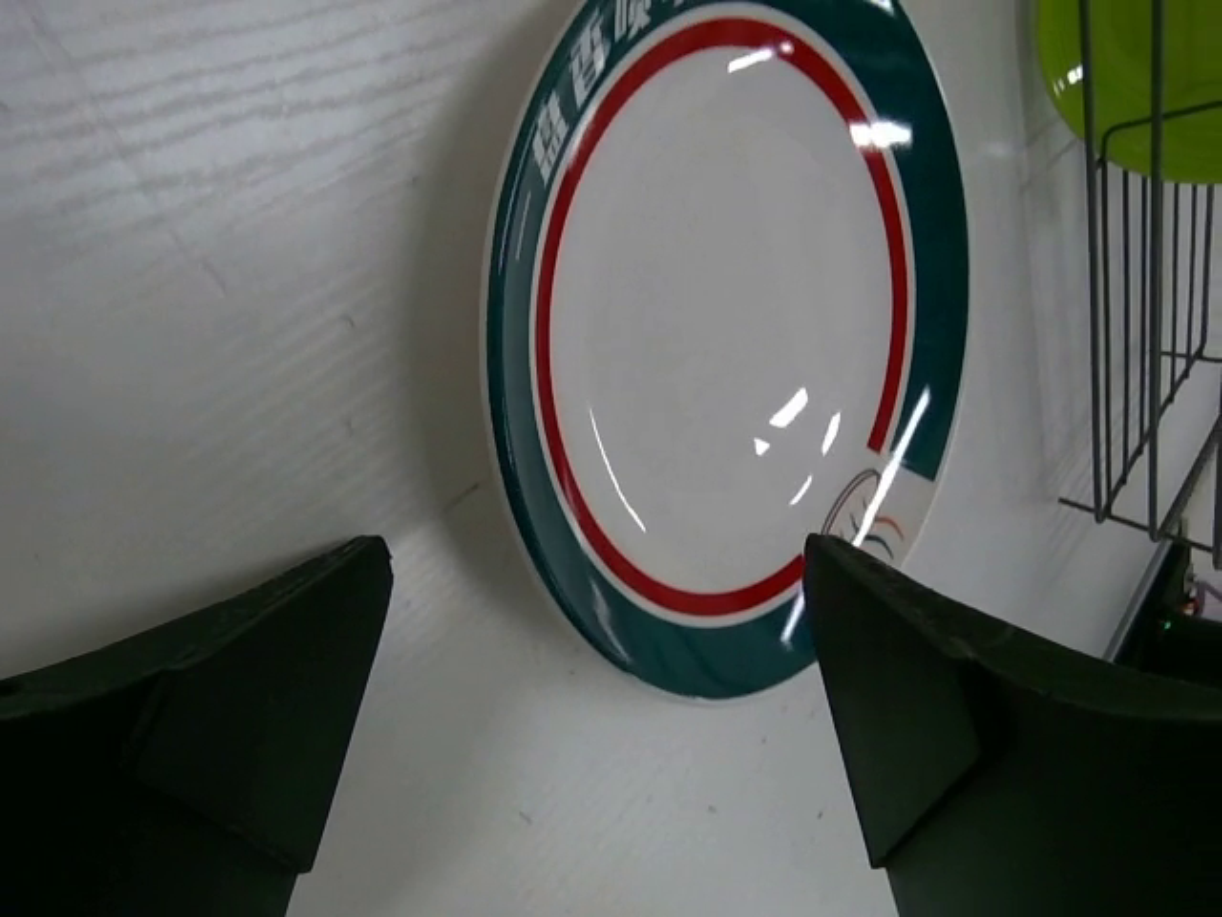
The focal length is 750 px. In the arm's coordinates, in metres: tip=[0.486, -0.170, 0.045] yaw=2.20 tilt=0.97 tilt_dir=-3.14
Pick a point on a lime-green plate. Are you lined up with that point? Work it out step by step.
Lime-green plate: at (1058, 29)
Going straight down, the gripper lands at: (556, 540)
Error right in the image ~ 0.250 m
Error up in the image ~ 0.164 m
Image right, in the arm's axes = (cos(yaw), sin(yaw)) = (cos(2.20), sin(2.20)) = (-0.589, 0.808)
Image up, in the arm's axes = (-sin(yaw), cos(yaw)) = (-0.808, -0.589)
Move = error right * image right + error up * image up = 0.250 * (-0.589, 0.808) + 0.164 * (-0.808, -0.589) = (-0.280, 0.105) m
Goal = tip + move = (0.486, -0.170) + (-0.280, 0.105) = (0.206, -0.065) m
Length of the move = sqrt((-0.280)**2 + 0.105**2) = 0.299 m
Lined up (within 0.02 m)? 0.299 >= 0.02, so no
